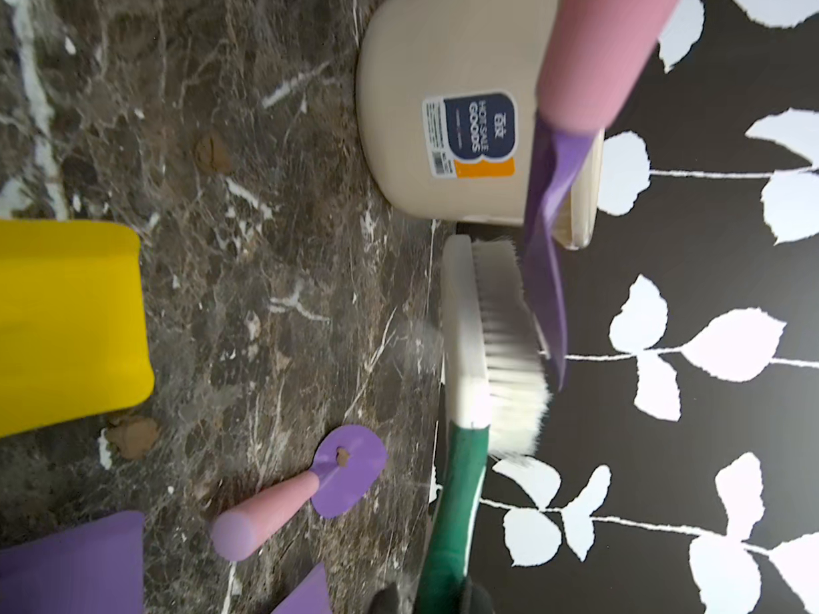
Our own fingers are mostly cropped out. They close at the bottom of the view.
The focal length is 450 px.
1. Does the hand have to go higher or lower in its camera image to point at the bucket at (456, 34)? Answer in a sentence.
To line up on the bucket at (456, 34), the camera view shows the gripper should go up.
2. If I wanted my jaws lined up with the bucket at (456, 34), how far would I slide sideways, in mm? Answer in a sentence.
Measured left/right from the fingertips, the bucket at (456, 34) sits 21 mm to the right.
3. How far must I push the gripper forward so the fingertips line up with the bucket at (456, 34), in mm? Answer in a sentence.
The along-axis distance from the fingertips to the bucket at (456, 34) works out to 300 mm.
